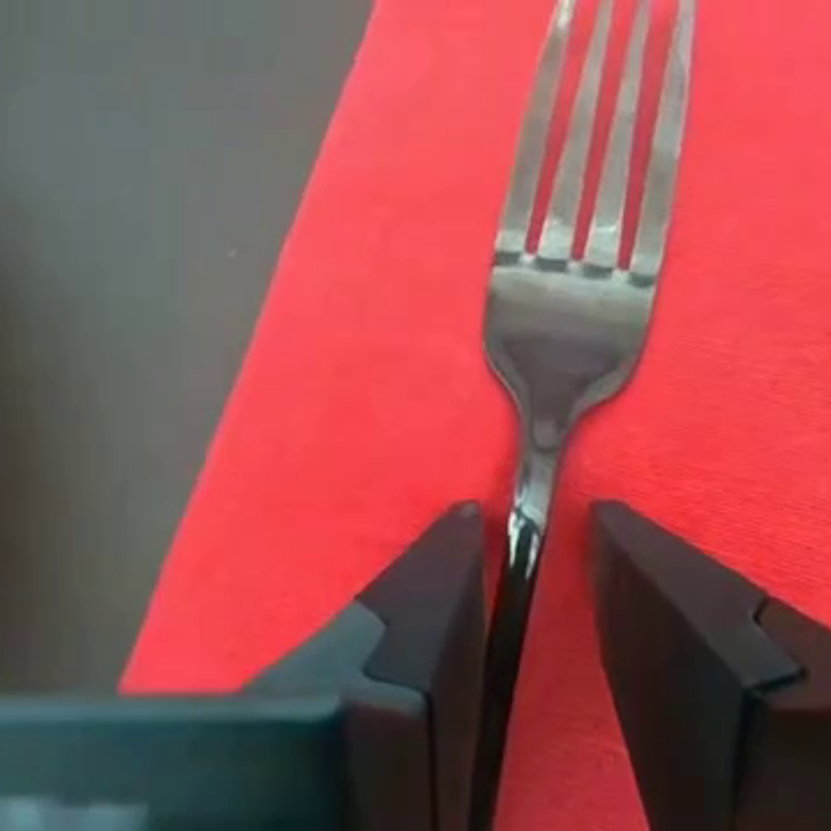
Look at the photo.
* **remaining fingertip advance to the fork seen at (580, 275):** 18 millimeters.
